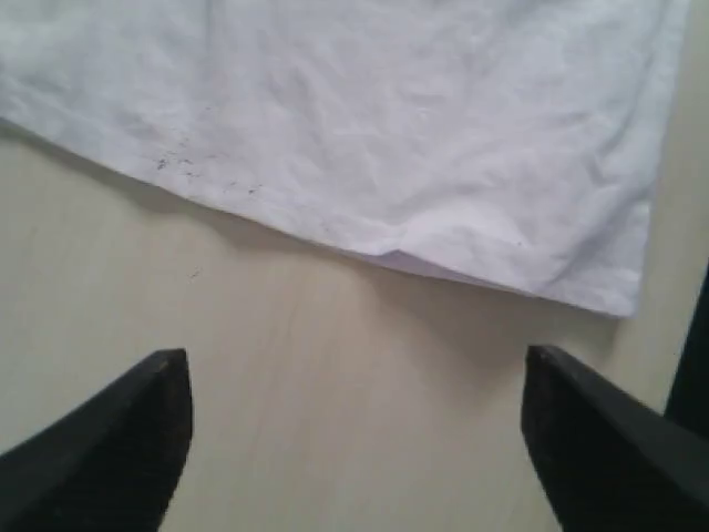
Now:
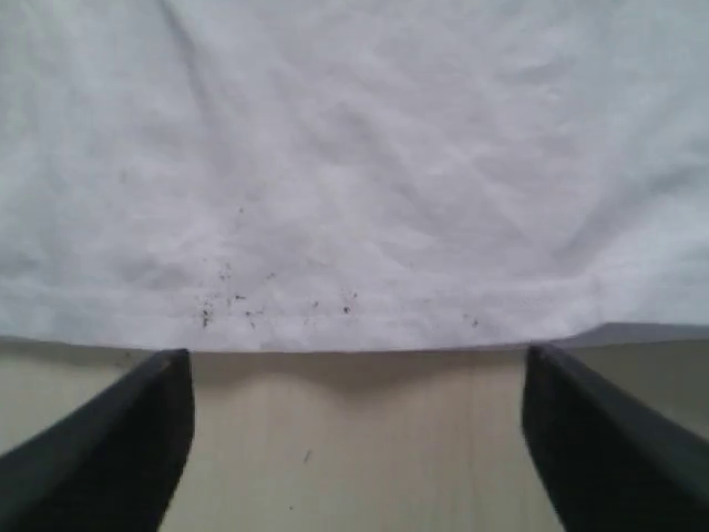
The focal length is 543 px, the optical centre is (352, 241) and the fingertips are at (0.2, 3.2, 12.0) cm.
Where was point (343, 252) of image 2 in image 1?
[262, 158]
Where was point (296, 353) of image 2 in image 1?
[211, 208]
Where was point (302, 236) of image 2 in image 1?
[241, 140]
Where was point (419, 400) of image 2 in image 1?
[278, 266]
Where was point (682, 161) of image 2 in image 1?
[480, 180]
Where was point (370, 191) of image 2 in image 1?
[294, 129]
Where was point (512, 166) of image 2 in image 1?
[384, 147]
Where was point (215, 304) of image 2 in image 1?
[170, 158]
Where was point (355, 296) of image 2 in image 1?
[259, 186]
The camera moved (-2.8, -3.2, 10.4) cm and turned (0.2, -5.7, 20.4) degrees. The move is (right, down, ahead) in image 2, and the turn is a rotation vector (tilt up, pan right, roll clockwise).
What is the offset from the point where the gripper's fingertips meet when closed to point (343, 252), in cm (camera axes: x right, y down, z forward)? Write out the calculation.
Match in image 1: (262, 158)
Lens distortion: small
With the camera's turn undone = (262, 158) rotated by (-0.2, 5.7, -20.4) degrees = (293, 188)
Disparity in y = 188 - 252 = -64 px
Pixels from centre = 188 - 241 = -53 px
Depth = (focal length * move down - pixels from centre * move ahead) / disparity = (543 * (-3.2) - (-53) * 10.4) / (-64) = (-1737.6 - (-551.2)) / (-64) = -1186.4 / (-64) = 18.5 cm
Right of the camera = (x - centre x) * depth / focal length = (343 - 352) * 18.5 / 543 = -0.3 cm
Down from the camera = (y - centre y) * depth / focal length = (252 - 241) * 18.5 / 543 = 0.4 cm
From the fingertips = (right, down, depth) - fingertips = (-0.3, 0.4, 18.5) - (0.2, 3.2, 12.0) = (-0.5, -2.8, 6.5) cm
If I closed now, would that point be between the fingertips? no
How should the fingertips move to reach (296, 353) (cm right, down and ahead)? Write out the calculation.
Match in image 1: (211, 208)
Lens distortion: small
With the camera's turn undone = (211, 208) rotated by (-0.2, 5.7, -20.4) degrees = (264, 251)
Disparity in y = 251 - 353 = -102 px
Pixels from centre = 251 - 241 = 10 px
Depth = (focal length * move down - pixels from centre * move ahead) / disparity = (543 * (-3.2) - 10 * 10.4) / (-102) = (-1737.6 - 104) / (-102) = -1841.6 / (-102) = 18.1 cm
Right of the camera = (x - centre x) * depth / focal length = (296 - 352) * 18.1 / 543 = -1.9 cm
Down from the camera = (y - centre y) * depth / focal length = (353 - 241) * 18.1 / 543 = 3.7 cm
From the fingertips = (right, down, depth) - fingertips = (-1.9, 3.7, 18.1) - (0.2, 3.2, 12.0) = (-2.1, 0.5, 6.1) cm
If I closed now, would that point be between the fingertips? no
